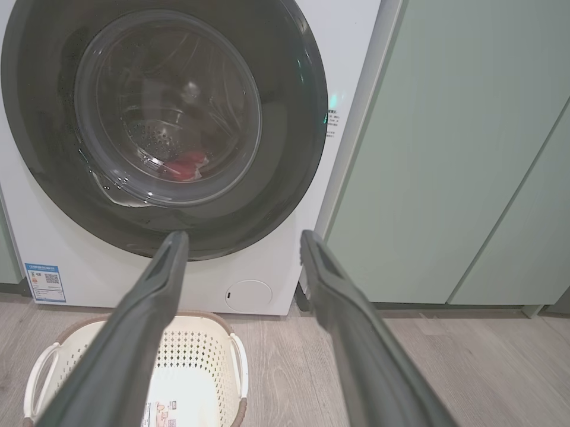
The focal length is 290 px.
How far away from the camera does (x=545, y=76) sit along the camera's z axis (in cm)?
56.8

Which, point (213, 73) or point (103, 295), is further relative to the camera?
point (103, 295)

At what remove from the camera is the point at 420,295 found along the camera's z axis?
831mm

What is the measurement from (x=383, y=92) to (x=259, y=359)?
606 mm

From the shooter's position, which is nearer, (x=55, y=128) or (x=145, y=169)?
(x=55, y=128)

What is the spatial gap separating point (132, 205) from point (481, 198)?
73.9cm

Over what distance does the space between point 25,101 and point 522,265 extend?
117.1 cm

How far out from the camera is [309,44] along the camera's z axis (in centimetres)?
41.6

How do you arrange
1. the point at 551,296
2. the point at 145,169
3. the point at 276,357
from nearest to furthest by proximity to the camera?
1. the point at 145,169
2. the point at 276,357
3. the point at 551,296

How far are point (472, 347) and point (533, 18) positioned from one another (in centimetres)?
79.6

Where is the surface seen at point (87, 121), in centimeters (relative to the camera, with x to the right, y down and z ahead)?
(-33.2, -15.6, 45.3)

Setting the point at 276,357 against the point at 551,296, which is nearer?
the point at 276,357

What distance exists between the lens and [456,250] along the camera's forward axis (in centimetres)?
76.6

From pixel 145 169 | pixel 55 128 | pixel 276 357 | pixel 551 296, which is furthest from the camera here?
pixel 551 296

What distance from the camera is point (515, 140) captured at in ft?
2.065

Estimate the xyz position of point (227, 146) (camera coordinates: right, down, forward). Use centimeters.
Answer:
(-10.4, -12.1, 52.0)

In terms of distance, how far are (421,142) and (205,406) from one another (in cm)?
64.7

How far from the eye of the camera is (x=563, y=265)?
2.915 feet

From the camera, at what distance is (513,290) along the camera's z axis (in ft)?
2.964

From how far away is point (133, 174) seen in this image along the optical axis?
529 mm

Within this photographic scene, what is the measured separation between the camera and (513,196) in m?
0.711

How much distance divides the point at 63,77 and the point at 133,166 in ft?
0.590

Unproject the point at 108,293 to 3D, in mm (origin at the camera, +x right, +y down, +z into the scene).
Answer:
(-403, 185, 632)
